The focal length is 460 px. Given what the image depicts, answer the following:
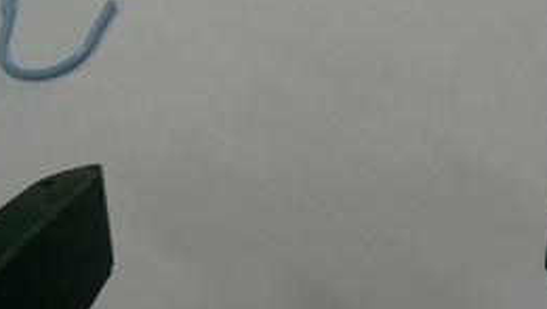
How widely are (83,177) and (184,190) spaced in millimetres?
101

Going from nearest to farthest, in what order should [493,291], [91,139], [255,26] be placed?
[493,291] < [91,139] < [255,26]

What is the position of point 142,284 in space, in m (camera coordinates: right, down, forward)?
(-0.048, 0.048, 0.169)

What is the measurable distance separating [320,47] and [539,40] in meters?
0.102

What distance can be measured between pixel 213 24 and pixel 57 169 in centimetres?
9.9

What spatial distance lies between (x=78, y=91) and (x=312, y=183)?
116 millimetres

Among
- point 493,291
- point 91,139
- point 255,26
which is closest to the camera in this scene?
point 493,291

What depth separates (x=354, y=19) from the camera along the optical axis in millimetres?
223

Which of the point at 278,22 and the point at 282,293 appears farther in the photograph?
the point at 278,22

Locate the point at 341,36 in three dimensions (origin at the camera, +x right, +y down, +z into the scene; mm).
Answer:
(33, -56, 218)

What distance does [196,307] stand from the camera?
16.4 cm

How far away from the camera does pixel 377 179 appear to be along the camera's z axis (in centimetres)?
18.3

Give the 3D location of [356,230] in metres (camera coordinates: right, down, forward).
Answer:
(0.032, 0.029, 0.174)

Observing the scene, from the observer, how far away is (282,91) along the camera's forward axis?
8.10 inches

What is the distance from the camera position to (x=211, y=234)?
0.580ft

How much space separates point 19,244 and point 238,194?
12.1 cm

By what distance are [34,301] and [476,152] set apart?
0.556 feet

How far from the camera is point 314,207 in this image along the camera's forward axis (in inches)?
7.06

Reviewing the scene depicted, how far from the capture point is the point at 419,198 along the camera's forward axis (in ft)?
0.585

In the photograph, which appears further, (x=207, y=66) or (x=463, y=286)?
(x=207, y=66)

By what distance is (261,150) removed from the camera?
19.2cm

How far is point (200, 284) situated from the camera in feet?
0.550

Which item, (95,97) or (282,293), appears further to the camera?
(95,97)
